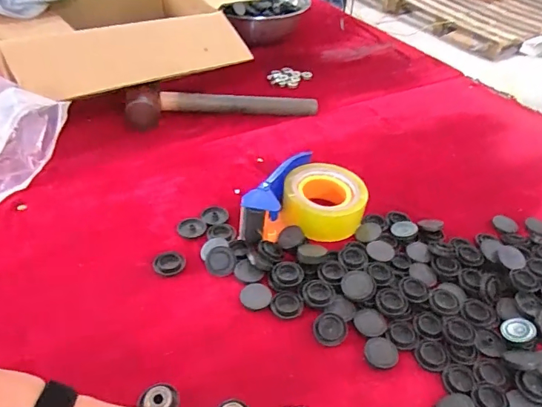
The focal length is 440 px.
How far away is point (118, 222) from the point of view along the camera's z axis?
0.56m

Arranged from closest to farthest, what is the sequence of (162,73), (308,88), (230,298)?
(230,298)
(162,73)
(308,88)

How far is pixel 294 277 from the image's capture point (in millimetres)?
480

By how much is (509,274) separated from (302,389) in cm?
28.1

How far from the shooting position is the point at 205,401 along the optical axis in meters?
0.38

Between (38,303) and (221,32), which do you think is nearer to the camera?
(38,303)

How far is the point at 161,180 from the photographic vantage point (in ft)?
2.04

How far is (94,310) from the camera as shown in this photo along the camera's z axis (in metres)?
0.46

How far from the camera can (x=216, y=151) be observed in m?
0.68

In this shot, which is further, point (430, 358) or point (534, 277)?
point (534, 277)

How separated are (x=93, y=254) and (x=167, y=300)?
0.12 m

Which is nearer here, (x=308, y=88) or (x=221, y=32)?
(x=221, y=32)

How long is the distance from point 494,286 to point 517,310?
1.33 inches

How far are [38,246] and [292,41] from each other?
0.70 m

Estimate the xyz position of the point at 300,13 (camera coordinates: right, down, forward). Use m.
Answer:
(0.067, -0.422, 0.973)

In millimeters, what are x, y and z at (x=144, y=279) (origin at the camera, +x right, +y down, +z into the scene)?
(-137, 83, 489)

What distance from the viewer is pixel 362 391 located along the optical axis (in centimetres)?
39.8

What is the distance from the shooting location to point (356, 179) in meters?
0.58

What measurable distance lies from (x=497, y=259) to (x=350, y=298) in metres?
0.20

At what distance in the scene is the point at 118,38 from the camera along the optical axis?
703 mm

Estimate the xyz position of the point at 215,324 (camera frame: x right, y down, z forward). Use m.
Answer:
(-0.055, 0.121, 0.443)

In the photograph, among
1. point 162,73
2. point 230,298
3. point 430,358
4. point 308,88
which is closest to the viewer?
point 430,358

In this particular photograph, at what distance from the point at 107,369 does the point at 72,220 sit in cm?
22.6
